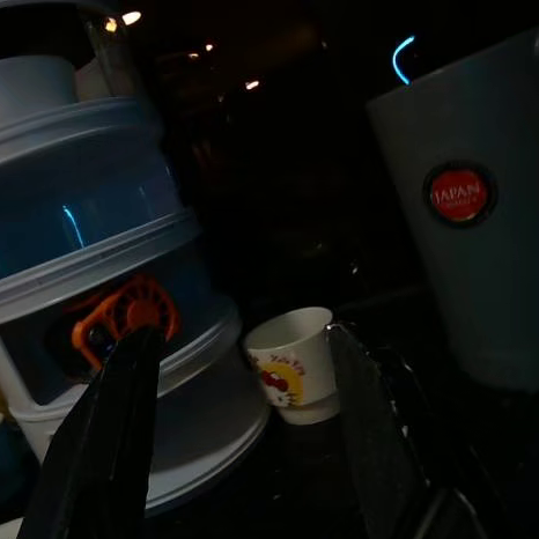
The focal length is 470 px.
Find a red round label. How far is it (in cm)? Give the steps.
Pixel: (460, 196)
Edges: (460, 169), (460, 221)
Span in the image = 221 - 169 = 52 px
Physical span ~ 3.9 cm
Distance = focal length * physical span / span in the image = 470 * 3.9 / 52 = 35.2 cm
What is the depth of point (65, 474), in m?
0.07
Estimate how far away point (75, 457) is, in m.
0.07
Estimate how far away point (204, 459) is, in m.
0.43
